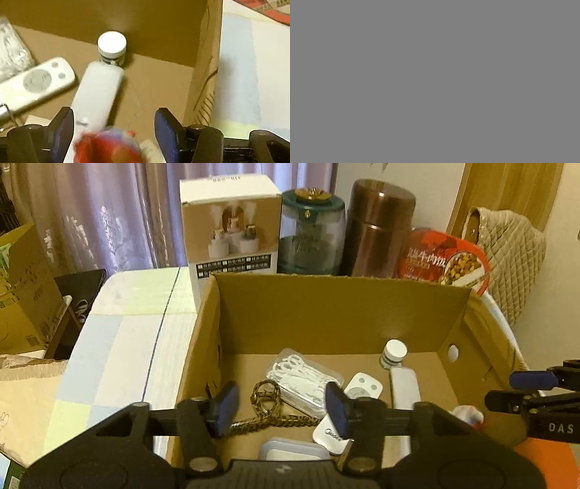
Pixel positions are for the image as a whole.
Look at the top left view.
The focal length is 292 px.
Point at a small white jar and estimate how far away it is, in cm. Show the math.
Pixel: (112, 47)
Edge pixels: (111, 31), (111, 64)
Span in pixels = 64 - 31 = 33 px
True span ≈ 3.7 cm
Distance = focal length · true span / span in pixels = 292 · 3.7 / 33 = 32.7 cm
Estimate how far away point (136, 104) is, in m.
0.301
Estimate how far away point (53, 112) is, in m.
0.294
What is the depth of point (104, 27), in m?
0.327
